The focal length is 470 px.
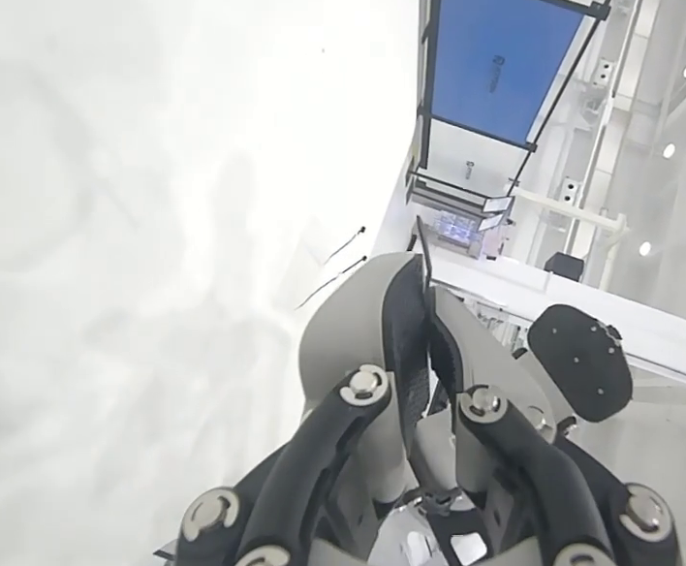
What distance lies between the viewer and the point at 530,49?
95.41 inches

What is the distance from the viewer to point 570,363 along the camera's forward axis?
196 millimetres

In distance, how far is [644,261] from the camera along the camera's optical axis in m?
4.481

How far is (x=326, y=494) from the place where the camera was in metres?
0.083

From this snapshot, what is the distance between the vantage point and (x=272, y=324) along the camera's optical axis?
423 millimetres

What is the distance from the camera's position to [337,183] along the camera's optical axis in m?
0.465

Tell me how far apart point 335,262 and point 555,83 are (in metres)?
2.662

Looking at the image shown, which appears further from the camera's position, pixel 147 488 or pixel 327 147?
pixel 327 147

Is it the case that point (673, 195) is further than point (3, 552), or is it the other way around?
point (673, 195)

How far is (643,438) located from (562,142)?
10.702ft

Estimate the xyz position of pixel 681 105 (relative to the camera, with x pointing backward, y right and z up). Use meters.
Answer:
(-4.309, 3.778, 2.012)

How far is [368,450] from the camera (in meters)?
0.097

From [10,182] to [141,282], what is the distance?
0.081 m

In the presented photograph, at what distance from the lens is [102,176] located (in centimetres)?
18.6

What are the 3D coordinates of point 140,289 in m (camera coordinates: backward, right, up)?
(-0.229, -0.094, -0.003)

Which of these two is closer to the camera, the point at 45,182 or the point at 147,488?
the point at 45,182

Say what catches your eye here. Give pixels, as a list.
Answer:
- tie [422, 247]

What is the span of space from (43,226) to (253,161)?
13.8 cm
